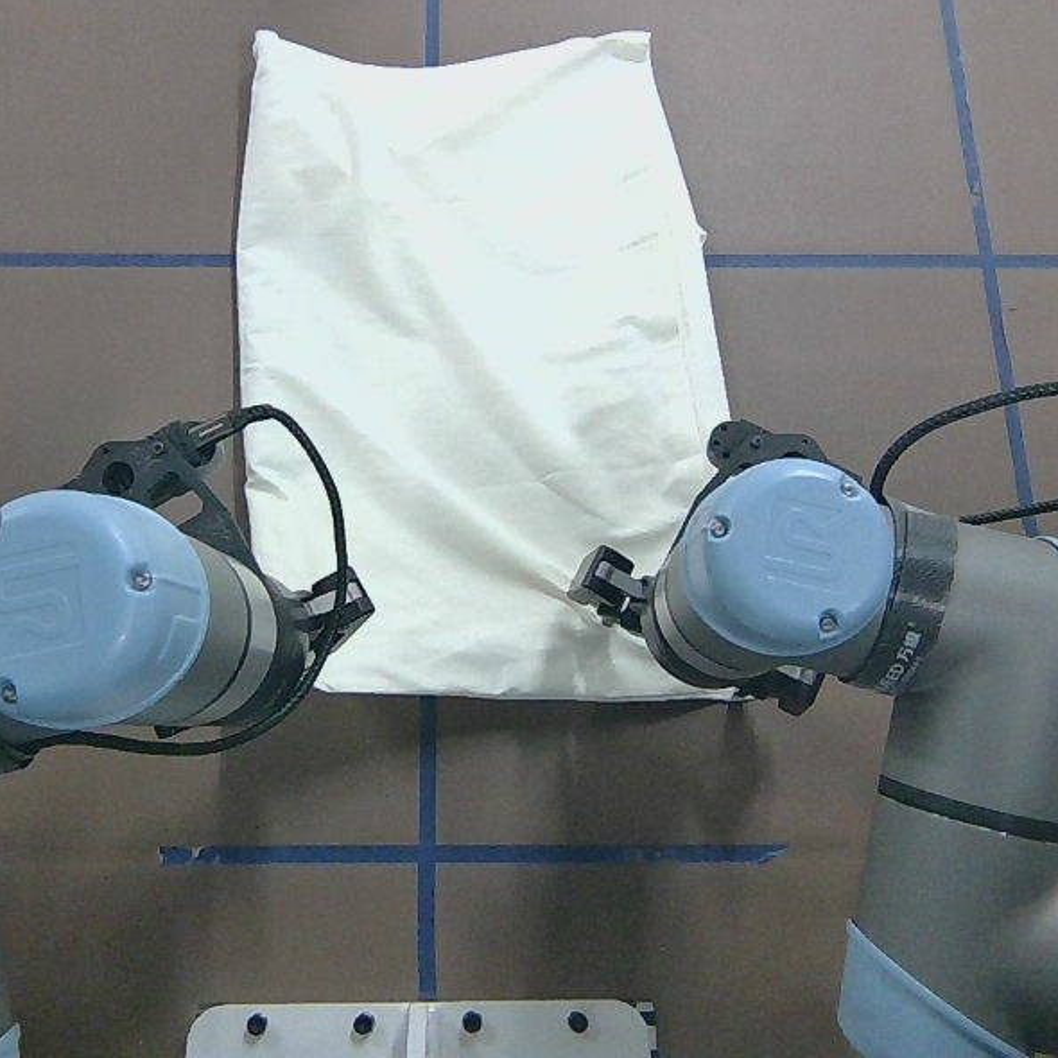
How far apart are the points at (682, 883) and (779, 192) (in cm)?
48.8
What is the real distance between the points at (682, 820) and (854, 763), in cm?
11.5
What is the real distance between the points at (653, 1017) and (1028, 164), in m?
0.65
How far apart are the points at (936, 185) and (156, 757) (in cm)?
67.9
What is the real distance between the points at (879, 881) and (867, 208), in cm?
55.1
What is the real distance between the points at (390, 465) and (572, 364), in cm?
14.7
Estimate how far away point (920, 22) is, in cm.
97.9
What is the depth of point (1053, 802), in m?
0.49
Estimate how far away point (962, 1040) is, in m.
0.48
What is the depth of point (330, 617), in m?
0.64
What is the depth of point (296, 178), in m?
0.89
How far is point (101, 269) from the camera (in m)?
0.89
